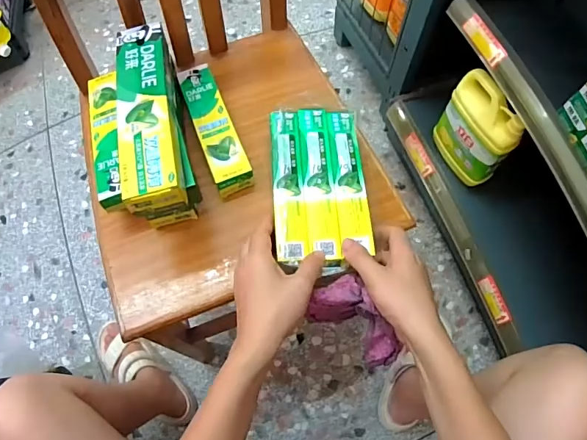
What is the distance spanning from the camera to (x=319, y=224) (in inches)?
18.71

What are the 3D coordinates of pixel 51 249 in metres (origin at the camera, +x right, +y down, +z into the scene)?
(-0.566, 0.062, 0.945)

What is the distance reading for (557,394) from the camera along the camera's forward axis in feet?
1.290

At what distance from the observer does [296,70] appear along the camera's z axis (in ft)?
2.097

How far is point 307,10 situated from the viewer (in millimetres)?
1230

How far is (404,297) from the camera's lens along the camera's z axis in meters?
0.404

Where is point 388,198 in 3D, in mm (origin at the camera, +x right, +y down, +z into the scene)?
(114, -27, 537)

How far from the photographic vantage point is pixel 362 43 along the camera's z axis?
103.3 cm

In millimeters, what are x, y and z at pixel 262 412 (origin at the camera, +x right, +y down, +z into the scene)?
(-65, 376, 830)

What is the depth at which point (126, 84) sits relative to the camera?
451 mm

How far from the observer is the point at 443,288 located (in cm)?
93.3

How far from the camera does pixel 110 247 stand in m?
0.509

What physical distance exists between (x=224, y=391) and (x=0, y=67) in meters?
1.281

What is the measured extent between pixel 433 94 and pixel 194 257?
66.2 cm
